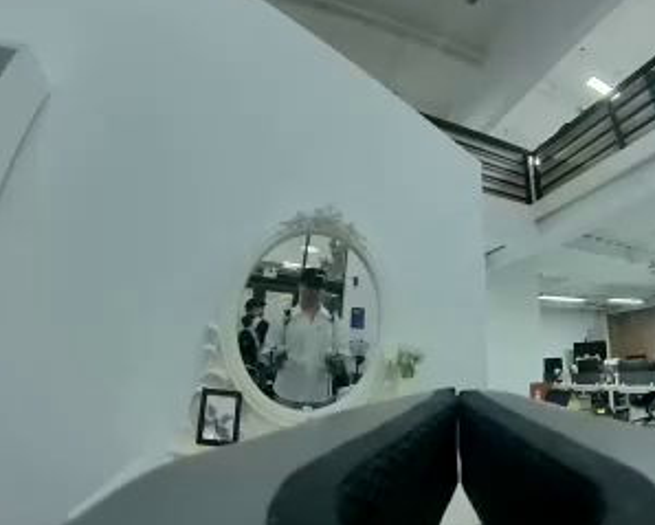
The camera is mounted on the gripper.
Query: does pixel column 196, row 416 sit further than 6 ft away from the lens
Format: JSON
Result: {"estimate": false}
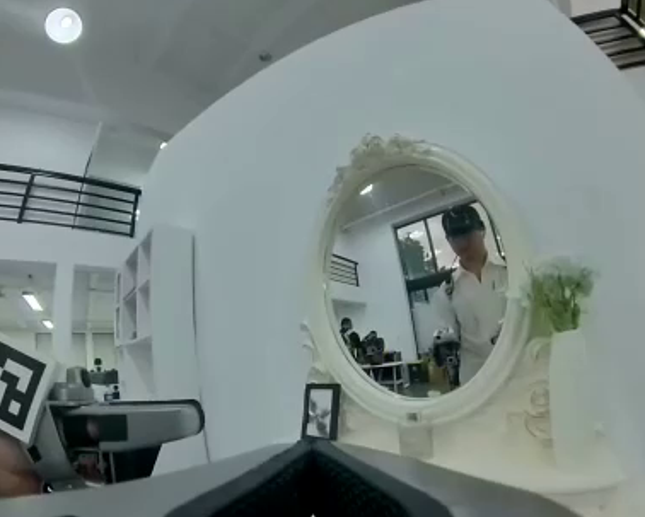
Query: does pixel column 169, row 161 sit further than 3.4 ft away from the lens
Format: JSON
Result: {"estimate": true}
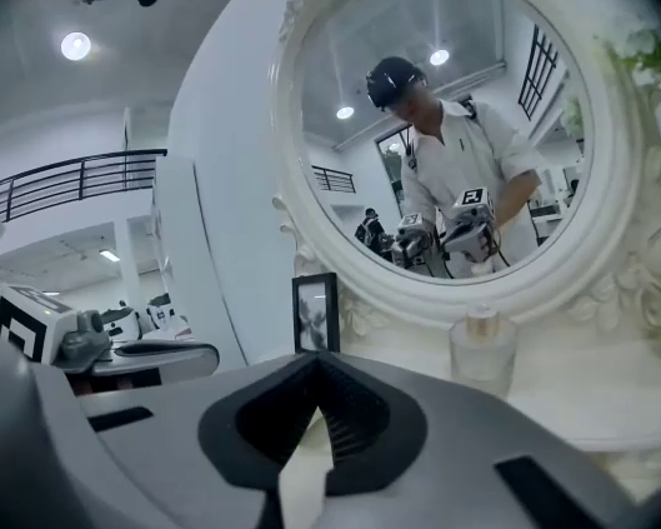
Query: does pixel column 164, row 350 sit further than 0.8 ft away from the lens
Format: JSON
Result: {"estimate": false}
